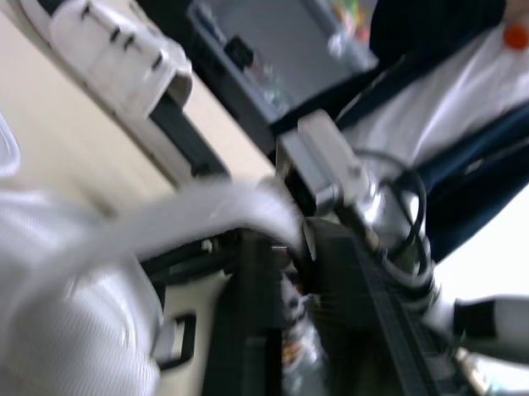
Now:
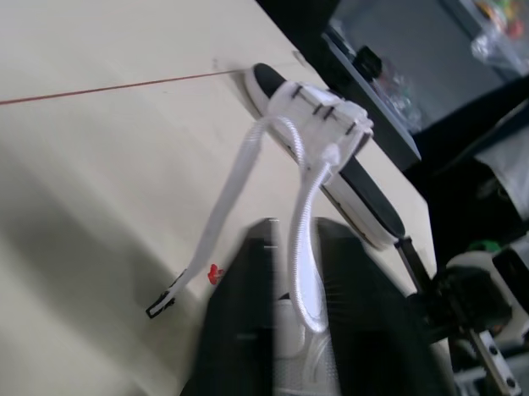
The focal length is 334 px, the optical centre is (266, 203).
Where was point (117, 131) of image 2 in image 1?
out of view
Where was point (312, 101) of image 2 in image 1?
[107, 24]
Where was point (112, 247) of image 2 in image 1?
out of view
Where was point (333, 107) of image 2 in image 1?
[135, 34]
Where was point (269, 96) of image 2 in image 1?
[50, 14]
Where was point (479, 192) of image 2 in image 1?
hidden
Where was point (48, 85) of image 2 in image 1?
out of view
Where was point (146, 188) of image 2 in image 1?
out of view
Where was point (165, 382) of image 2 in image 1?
out of view
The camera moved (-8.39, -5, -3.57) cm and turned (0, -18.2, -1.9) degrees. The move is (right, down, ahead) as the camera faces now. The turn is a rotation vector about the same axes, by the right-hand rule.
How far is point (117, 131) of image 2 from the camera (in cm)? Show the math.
Same point in image 1: out of view, so can't triangulate
Depth ≈ 20.9 cm
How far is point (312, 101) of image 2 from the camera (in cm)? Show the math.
Same point in image 1: (107, 24)
Lens distortion: small
Without the rotation = (107, 24) rotated by (0, 18.2, 1.9) degrees = (229, 37)
Disparity in x = 229 - 312 = -83 px
Pixels from centre = 229 - 266 = -37 px
Depth = (focal length × move right - pixels from centre × move ahead) / disparity = (334 × (-8.39) - (-37) × (-3.57)) / (-83) = (-2802.26 - 132.09) / (-83) = -2934.35 / (-83) = 35.4 cm
